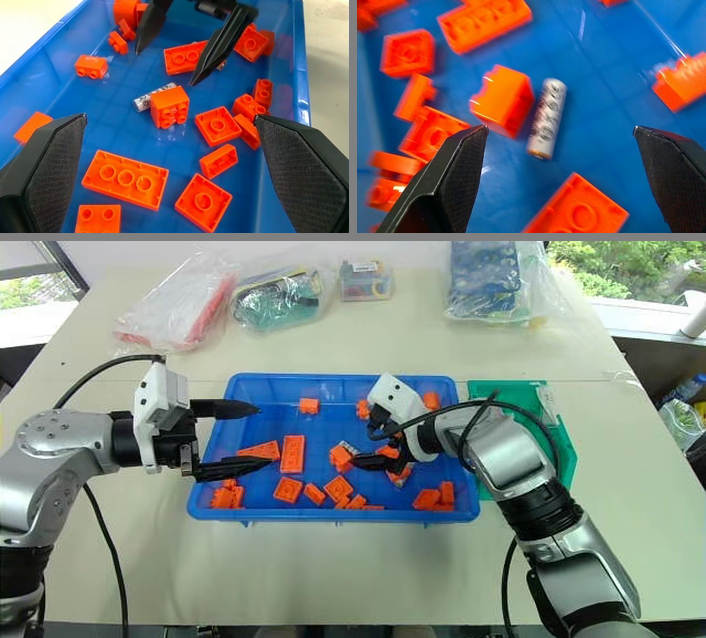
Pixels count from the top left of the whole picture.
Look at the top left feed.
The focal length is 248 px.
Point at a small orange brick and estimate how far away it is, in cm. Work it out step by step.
Pixel: (169, 106)
Endpoints: (151, 113), (188, 102)
Span in the image = √((188 − 151)² + (113 − 102)²) = 39 px
Real span ≈ 3.4 cm
Distance = focal length × real span / span in the image = 248 × 3.4 / 39 = 21.6 cm
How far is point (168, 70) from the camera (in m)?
0.260
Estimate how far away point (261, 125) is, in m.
0.098
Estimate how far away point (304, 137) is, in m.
0.073
